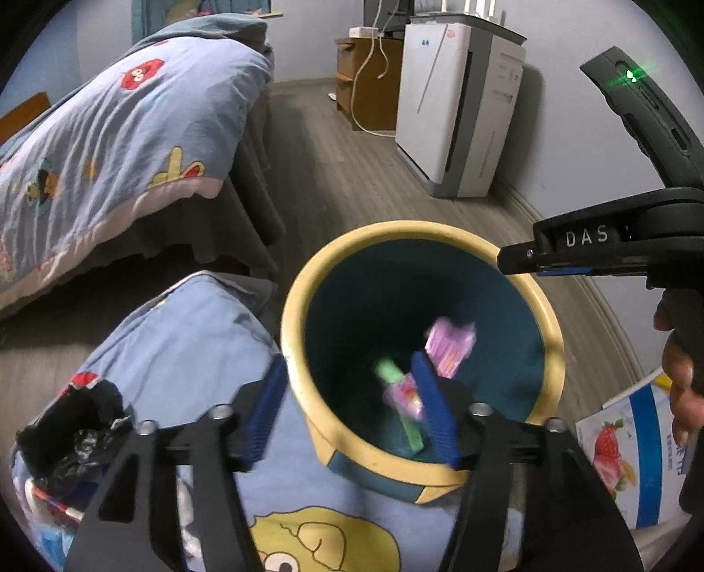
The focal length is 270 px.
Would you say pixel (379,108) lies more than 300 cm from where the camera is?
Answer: No.
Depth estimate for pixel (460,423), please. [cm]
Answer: 7.2 cm.
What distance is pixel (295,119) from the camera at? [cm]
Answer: 131.2 cm.
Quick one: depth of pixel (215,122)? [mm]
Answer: 222 mm.
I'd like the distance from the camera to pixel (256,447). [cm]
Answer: 6.6 cm.
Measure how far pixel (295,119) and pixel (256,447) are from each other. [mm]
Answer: 1645 mm.
